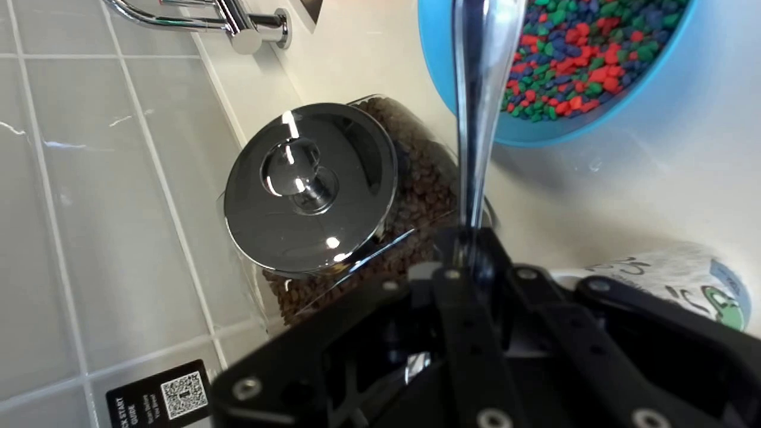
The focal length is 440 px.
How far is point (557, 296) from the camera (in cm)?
11.5
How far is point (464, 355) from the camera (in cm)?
8.7
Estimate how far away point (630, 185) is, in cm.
27.4
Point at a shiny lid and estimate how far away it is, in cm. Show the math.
Position in the image: (310, 191)
Opposite edges: (245, 254), (376, 123)
Span in the image = √((376 - 245)² + (254 - 123)²) = 185 px
Actual span ≈ 12.6 cm
Depth = focal length · actual span / span in the image = 440 · 12.6 / 185 = 30.0 cm
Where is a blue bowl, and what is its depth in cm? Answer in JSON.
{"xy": [521, 132], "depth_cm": 26.6}
